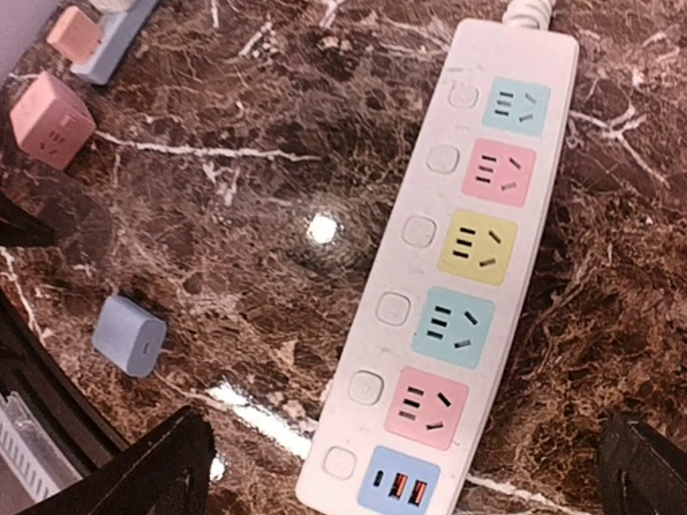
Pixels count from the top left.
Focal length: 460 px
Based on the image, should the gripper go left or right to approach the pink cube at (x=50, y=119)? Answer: left
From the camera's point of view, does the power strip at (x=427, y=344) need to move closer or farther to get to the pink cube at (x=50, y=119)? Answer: farther
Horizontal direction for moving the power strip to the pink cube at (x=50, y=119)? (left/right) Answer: left
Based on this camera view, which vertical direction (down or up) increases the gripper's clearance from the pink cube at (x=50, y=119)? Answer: down
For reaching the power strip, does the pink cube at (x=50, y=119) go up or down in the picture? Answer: down
